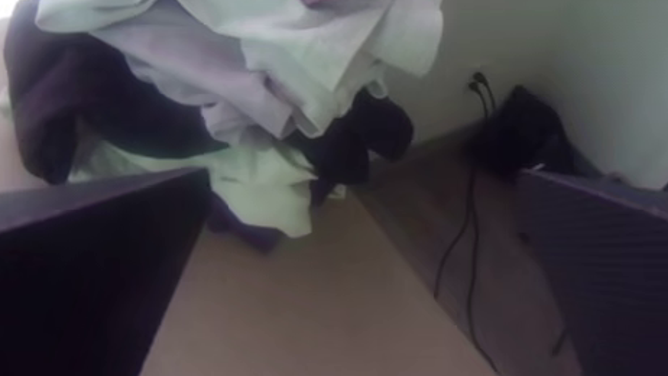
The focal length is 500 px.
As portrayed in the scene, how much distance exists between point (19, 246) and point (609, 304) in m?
0.088

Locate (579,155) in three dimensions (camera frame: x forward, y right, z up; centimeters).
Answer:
(166.0, 88.6, 8.2)

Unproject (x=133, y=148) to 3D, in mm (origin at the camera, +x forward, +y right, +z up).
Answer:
(316, -135, 21)

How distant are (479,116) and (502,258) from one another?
1.605ft

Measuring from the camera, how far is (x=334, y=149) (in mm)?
312

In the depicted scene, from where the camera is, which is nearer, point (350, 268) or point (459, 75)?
point (350, 268)

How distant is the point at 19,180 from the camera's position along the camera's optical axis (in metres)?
0.349

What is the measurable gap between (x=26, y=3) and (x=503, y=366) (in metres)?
1.332

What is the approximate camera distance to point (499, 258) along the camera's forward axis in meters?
1.478

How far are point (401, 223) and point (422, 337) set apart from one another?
1.158 m

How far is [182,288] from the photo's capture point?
13.28 inches

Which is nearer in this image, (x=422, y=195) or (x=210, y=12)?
(x=210, y=12)

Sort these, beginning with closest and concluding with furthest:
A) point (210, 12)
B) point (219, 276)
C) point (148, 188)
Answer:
point (148, 188) < point (210, 12) < point (219, 276)

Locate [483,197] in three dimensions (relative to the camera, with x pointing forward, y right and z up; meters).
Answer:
(1.615, 0.493, -0.044)

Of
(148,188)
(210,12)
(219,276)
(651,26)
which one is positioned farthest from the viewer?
(651,26)

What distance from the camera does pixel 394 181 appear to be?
158.6 cm

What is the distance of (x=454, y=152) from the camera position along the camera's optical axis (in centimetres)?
171.2

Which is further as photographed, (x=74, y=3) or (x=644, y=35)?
(x=644, y=35)

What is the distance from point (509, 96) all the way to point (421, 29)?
1462 mm

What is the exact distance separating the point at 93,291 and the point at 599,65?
5.551 ft

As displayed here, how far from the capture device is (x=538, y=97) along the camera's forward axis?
1.703 meters

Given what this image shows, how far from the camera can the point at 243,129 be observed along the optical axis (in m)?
0.275

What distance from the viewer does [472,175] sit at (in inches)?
65.68
